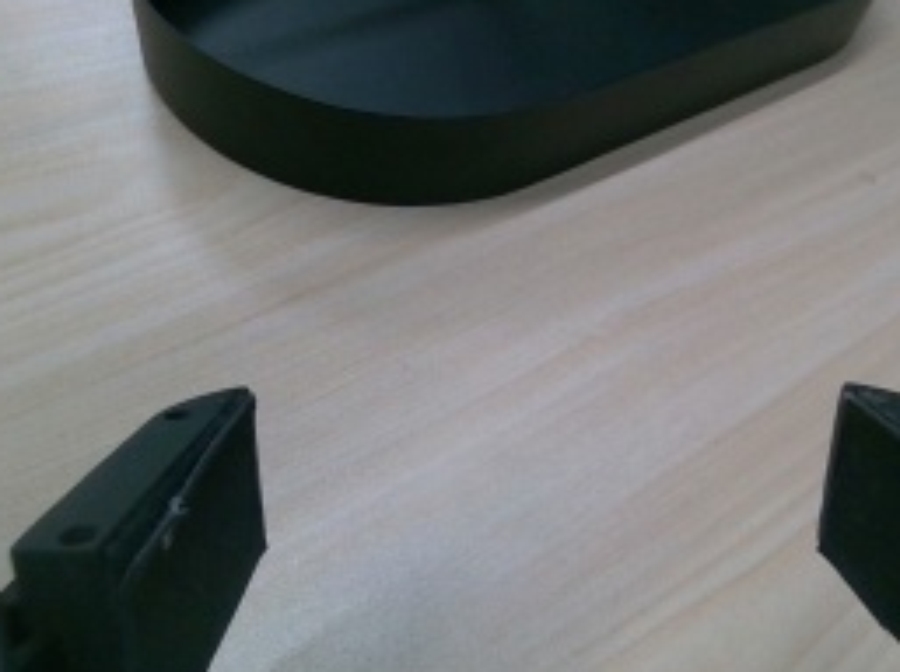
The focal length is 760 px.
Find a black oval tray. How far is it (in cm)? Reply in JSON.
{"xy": [464, 127], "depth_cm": 18.8}
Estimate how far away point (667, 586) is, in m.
0.158
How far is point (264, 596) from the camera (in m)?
0.145
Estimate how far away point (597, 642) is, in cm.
15.0
